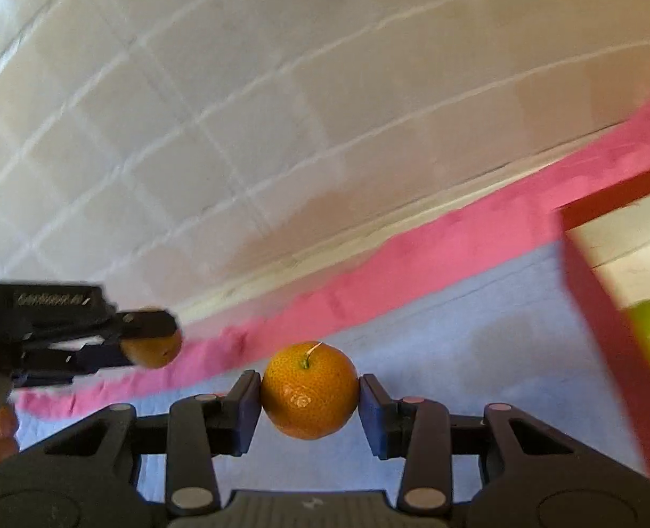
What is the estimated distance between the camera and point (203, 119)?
264 millimetres

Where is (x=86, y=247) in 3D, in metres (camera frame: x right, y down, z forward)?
(-0.222, -0.017, 0.323)

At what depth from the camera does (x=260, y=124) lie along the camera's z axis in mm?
271

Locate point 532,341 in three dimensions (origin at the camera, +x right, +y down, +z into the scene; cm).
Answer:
(13.1, 4.7, 22.3)

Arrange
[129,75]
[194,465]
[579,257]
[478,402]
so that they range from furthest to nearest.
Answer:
[129,75]
[478,402]
[579,257]
[194,465]

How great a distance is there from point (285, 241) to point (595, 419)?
27.1cm

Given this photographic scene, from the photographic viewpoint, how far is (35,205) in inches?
11.33

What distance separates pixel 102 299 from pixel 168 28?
0.181 metres

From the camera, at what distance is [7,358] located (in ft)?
0.566

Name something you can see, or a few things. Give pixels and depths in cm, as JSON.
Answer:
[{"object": "orange", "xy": [309, 391], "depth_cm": 11.9}, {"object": "red box", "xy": [629, 367], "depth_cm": 15.1}]

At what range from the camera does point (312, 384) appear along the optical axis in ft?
0.392

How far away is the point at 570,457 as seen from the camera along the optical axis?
0.059 meters

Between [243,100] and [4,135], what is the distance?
0.213 meters

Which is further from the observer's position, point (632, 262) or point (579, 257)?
point (632, 262)

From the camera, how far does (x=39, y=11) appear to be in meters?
0.186

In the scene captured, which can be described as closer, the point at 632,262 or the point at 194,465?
the point at 194,465

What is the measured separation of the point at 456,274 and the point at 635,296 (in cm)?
13.6

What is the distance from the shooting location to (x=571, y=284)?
0.720 feet
